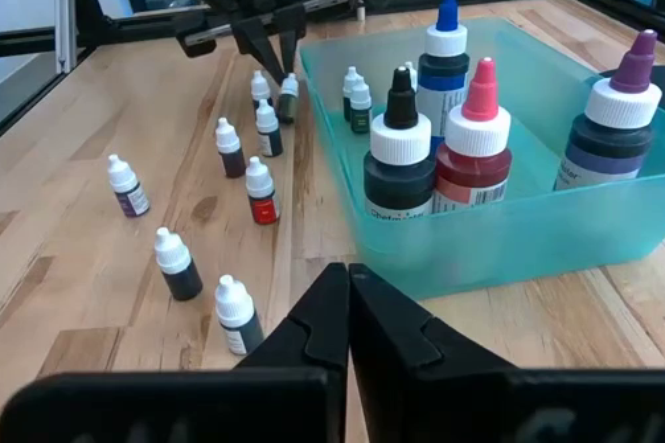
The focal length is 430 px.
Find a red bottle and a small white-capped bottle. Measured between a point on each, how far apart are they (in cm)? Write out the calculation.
Red bottle: pixel (475, 154), depth ≈ 19.7 cm
Small white-capped bottle: pixel (124, 183), depth ≈ 30.4 cm
Gap across the image ≈ 20.5 cm
Depth gap = 30.4 - 19.7 = 10.7 cm
Straight-line distance = √(gap across the image² + depth gap²) = √(20.5² + 10.7²) = 23.1 cm
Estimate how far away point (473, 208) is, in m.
0.187
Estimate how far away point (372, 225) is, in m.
0.190
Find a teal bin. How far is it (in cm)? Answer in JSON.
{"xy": [542, 233], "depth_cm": 20.7}
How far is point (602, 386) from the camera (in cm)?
3.5
